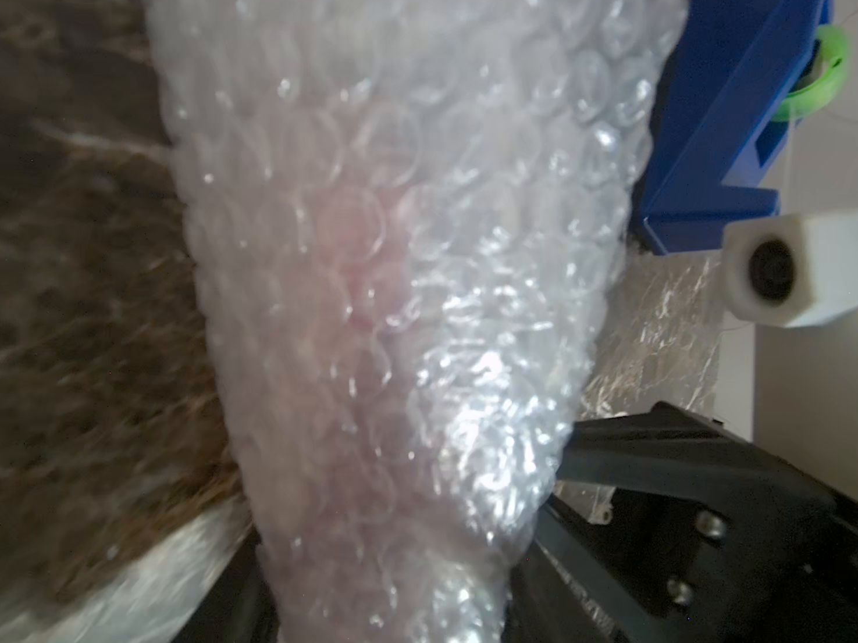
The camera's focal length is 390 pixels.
### How far forward along the approach axis does the blue tape dispenser @ (727, 117) sit relative to the gripper's fingertips?
about 17.5cm

### Left or right: which way must the jaws travel to line up with the blue tape dispenser @ (727, 117)?
right

### Report the blue tape dispenser @ (727, 117)'s offset above or below the gripper's aim line in the gripper's frame.
8.2cm up

